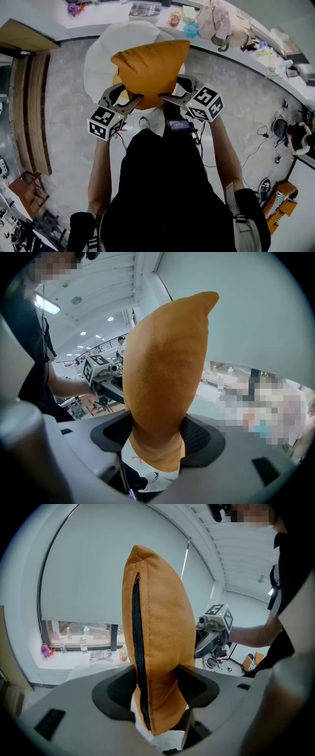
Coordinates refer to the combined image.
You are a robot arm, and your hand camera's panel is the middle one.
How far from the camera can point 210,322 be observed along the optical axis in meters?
0.563

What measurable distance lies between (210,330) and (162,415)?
96.5 centimetres

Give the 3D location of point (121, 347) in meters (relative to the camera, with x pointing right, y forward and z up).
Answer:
(-1.116, 2.181, 0.958)

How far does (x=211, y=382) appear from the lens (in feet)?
3.164

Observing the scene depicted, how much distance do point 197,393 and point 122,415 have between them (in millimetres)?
1079

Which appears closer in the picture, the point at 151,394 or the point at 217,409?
the point at 151,394

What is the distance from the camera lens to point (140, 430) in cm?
7.4

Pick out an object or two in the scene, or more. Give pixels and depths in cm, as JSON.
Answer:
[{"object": "cushion", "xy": [164, 384], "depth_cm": 5.7}]

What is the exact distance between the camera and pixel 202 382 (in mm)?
1111

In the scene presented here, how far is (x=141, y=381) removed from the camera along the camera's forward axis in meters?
0.061

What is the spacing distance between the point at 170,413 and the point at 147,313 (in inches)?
82.56

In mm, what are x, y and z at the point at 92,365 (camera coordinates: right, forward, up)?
(-169, 159, 31)

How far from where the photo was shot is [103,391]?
6.92 inches

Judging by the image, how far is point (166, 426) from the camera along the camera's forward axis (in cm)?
6.8

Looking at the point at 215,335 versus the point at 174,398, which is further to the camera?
the point at 215,335

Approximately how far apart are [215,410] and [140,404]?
2.483 ft

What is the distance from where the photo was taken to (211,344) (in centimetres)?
69.6

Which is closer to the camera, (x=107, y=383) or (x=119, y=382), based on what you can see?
(x=107, y=383)
